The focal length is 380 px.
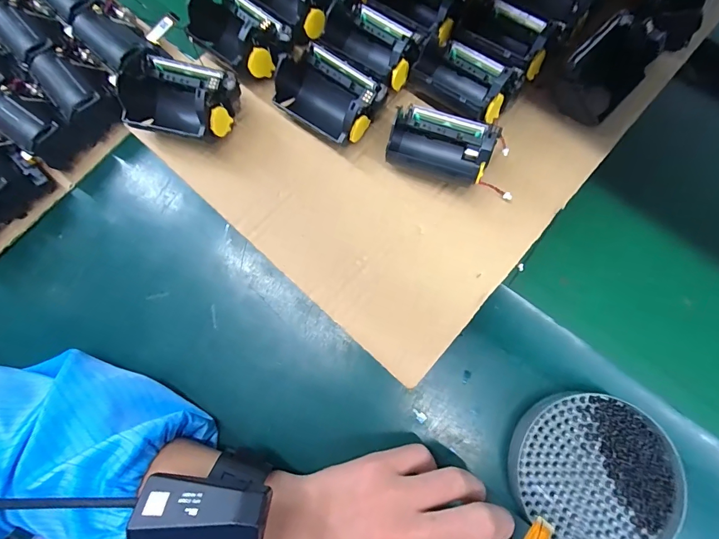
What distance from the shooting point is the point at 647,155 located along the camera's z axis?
0.442 m

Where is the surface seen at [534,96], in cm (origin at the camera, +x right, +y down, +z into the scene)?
(14.3, -14.1, 30.5)

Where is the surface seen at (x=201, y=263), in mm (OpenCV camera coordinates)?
(-138, -6, 328)

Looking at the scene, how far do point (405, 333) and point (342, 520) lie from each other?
0.120m

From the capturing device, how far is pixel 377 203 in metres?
0.279

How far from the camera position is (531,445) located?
11.01 inches

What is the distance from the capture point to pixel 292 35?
0.284 metres

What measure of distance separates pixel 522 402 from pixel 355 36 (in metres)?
0.324

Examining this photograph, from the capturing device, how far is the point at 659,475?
0.882 feet

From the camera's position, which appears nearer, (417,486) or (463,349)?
(417,486)

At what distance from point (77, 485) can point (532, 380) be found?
31.5cm

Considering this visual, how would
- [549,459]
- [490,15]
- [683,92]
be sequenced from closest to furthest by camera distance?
[549,459] → [490,15] → [683,92]

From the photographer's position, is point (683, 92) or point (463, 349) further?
point (683, 92)

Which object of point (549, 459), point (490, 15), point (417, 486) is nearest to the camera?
point (417, 486)

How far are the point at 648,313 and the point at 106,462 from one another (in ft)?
1.427

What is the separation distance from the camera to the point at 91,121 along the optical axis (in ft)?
1.053

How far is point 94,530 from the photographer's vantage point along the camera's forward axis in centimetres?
22.5

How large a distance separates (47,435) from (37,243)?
186 mm

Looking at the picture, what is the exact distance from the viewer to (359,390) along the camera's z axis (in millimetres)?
300

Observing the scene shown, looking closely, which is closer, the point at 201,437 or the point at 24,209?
the point at 201,437

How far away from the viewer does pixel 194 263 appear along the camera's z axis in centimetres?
32.7

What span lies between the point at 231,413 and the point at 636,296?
1.205 ft

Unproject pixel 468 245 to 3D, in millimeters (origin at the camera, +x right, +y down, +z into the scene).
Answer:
(80, -18, 275)
